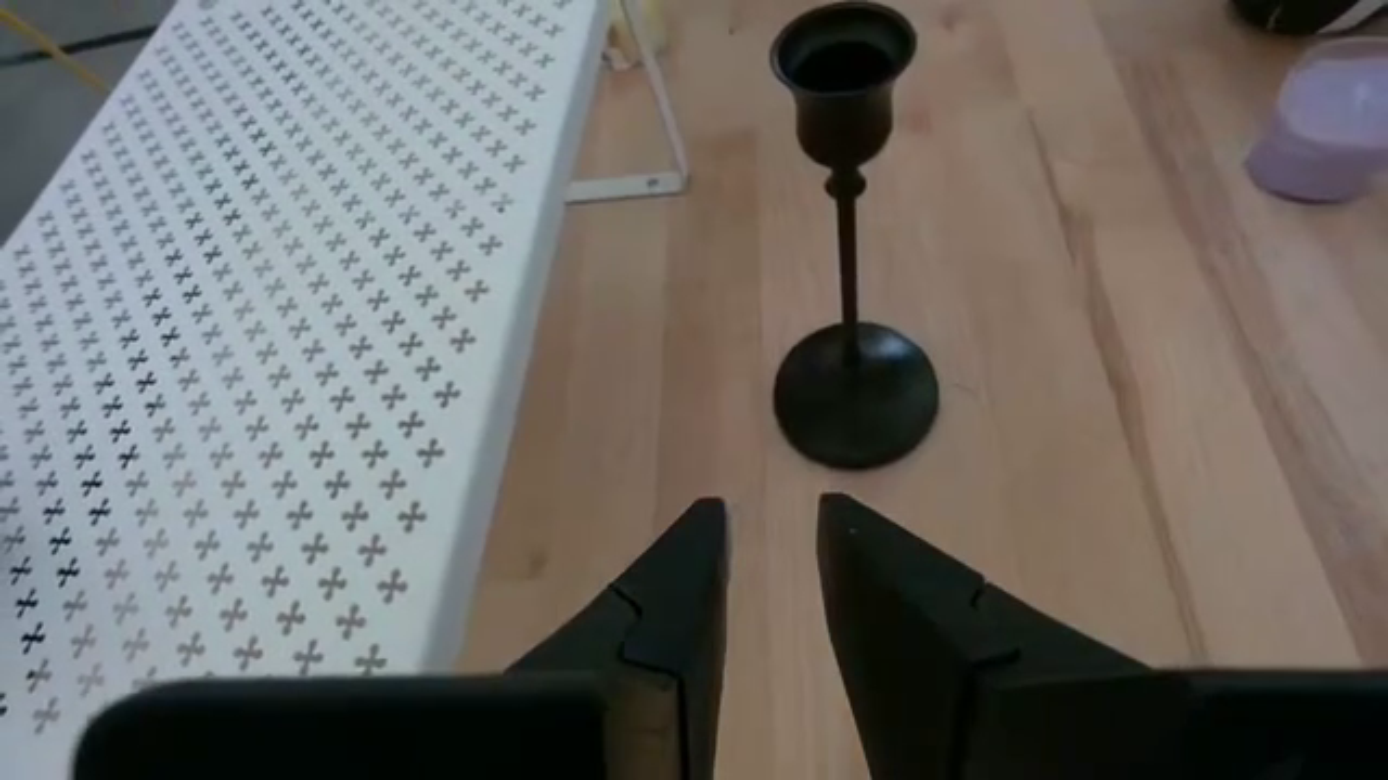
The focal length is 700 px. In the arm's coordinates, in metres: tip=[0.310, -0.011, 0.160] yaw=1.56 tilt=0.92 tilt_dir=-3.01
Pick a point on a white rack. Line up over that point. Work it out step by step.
White rack: pixel (283, 326)
Going straight down, the gripper lands at: (821, 697)
Gap right in the image ≈ -0.141 m
Gap up in the image ≈ 0.084 m
Image right, in the arm's axes = (cos(yaw), sin(yaw)) = (cos(1.56), sin(1.56)) = (0.011, 1.000)
Image up, in the arm's axes = (-sin(yaw), cos(yaw)) = (-1.000, 0.011)
Move = gap right × image right + gap up × image up = -0.141 × (0.011, 1.000) + 0.084 × (-1.000, 0.011) = (-0.086, -0.140) m
New position = tip + move = (0.310, -0.011) + (-0.086, -0.140) = (0.224, -0.151) m
Distance to move = √((-0.086)² + (-0.140)²) = 0.164 m
Lined up before the move (within 0.02 m)? 0.164 ≥ 0.02, so no
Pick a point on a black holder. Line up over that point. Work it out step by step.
Black holder: pixel (853, 258)
Going straight down, the gripper lands at: (821, 697)
Gap right in the image ≈ 0.025 m
Gap up in the image ≈ 0.110 m
Image right, in the arm's axes = (cos(yaw), sin(yaw)) = (cos(1.56), sin(1.56)) = (0.011, 1.000)
Image up, in the arm's axes = (-sin(yaw), cos(yaw)) = (-1.000, 0.011)
Move = gap right × image right + gap up × image up = 0.025 × (0.011, 1.000) + 0.110 × (-1.000, 0.011) = (-0.110, 0.026) m
New position = tip + move = (0.310, -0.011) + (-0.110, 0.026) = (0.200, 0.015) m
Distance to move = √((-0.110)² + 0.026²) = 0.113 m
Lined up before the move (within 0.02 m)? 0.113 ≥ 0.02, so no
